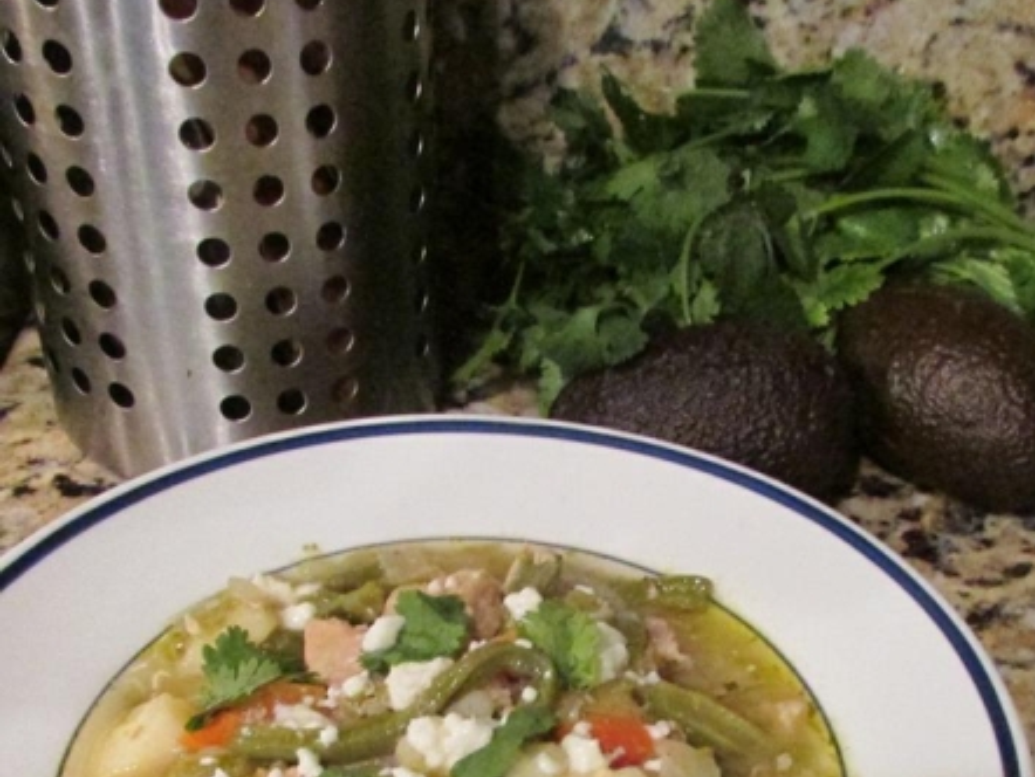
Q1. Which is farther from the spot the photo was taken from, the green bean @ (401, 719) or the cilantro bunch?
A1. cilantro bunch

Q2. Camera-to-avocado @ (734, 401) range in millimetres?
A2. 603

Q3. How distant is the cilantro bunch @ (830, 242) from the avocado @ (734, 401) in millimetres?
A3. 85

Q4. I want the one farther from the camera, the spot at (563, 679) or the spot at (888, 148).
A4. spot at (888, 148)

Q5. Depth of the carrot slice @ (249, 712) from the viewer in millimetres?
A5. 521

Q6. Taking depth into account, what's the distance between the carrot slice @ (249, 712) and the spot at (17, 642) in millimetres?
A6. 54

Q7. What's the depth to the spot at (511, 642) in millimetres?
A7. 526

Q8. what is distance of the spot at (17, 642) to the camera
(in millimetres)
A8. 504

